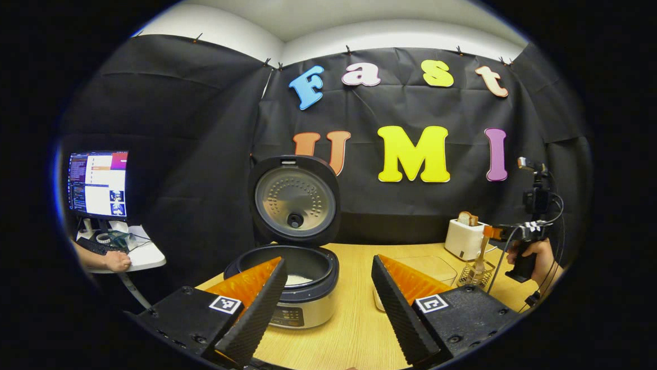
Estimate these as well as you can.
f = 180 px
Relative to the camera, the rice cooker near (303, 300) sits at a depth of 199 millimetres.
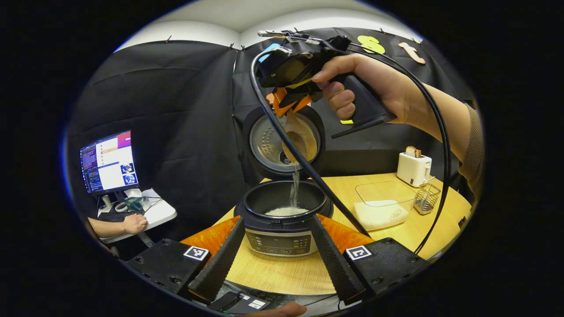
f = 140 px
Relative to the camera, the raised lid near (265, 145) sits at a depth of 362 millimetres.
